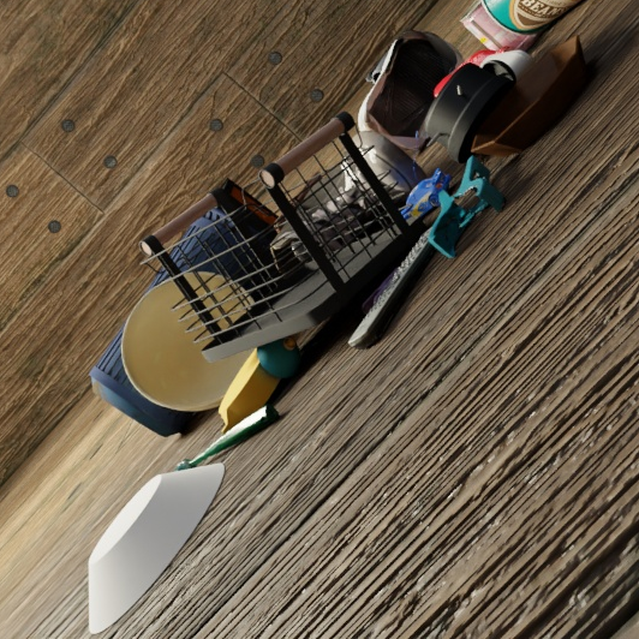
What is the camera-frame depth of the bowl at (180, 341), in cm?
117.7
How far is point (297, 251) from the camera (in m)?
0.943
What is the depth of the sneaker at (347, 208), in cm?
114.1
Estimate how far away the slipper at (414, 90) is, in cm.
142.7
